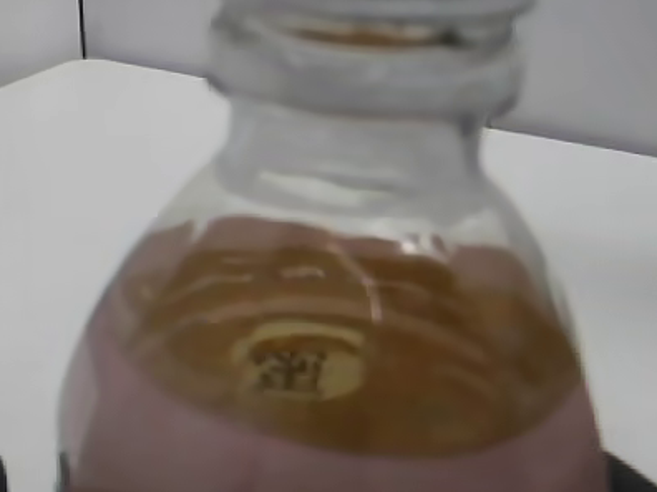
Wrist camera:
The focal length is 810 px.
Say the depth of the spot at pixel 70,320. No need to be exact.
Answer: 35 centimeters
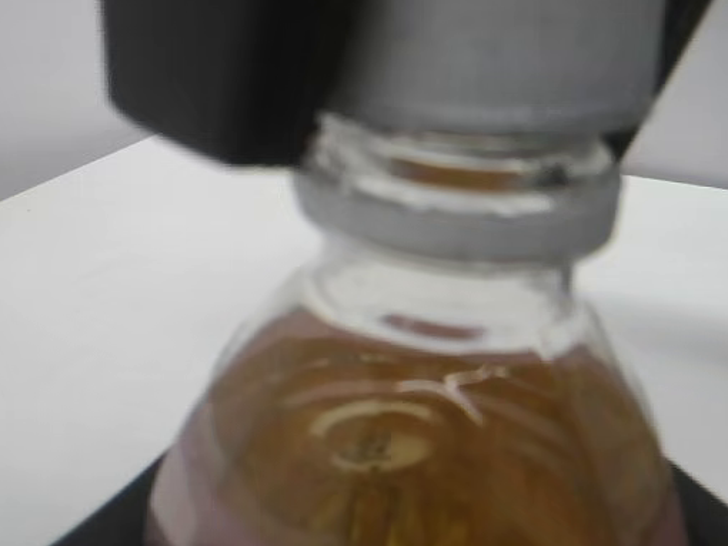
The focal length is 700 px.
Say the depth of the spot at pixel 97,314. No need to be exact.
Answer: 39 centimeters
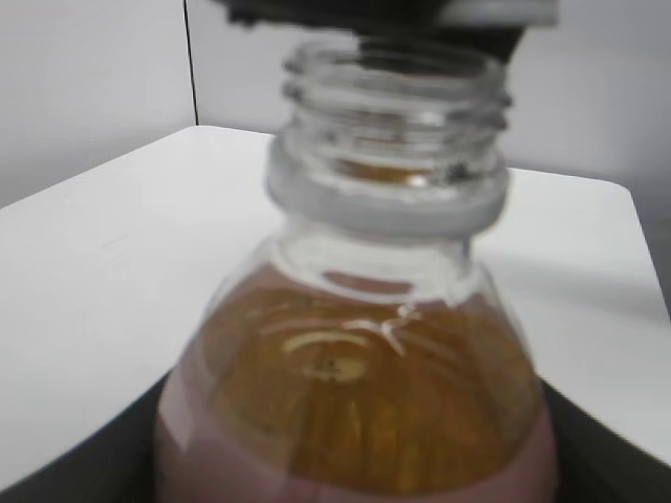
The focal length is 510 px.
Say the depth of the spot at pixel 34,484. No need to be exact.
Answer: 7 centimeters
